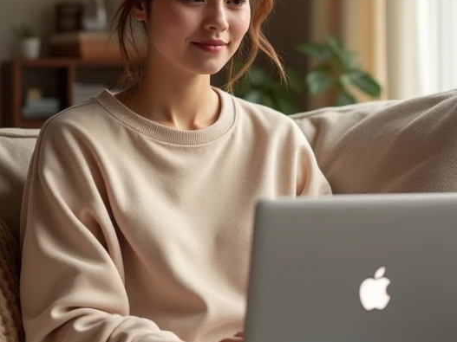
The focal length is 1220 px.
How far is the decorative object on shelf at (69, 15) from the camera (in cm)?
484.4
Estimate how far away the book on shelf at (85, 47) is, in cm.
469.1
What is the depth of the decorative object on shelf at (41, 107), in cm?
468.8
